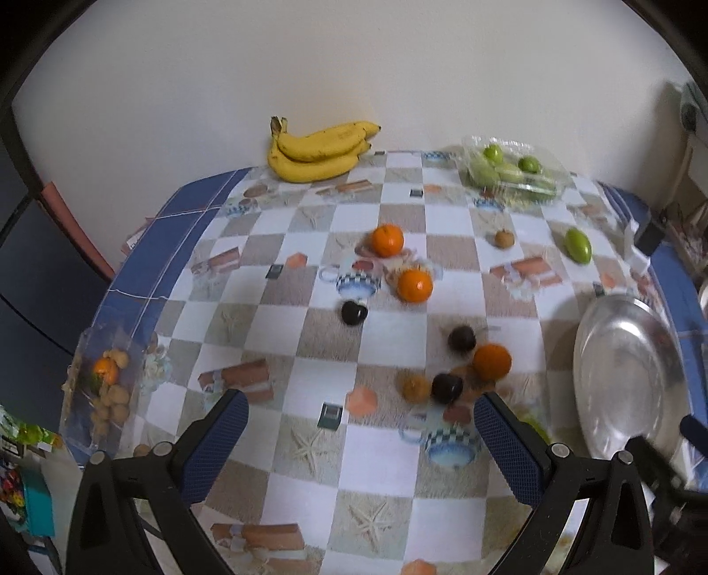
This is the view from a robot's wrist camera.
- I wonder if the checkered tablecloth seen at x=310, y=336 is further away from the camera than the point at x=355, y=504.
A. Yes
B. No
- A.
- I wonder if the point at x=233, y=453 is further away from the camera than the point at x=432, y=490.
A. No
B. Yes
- B.
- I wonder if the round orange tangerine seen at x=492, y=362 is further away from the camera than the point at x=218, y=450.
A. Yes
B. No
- A.
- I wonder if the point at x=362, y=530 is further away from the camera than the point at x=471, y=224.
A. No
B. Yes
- A.
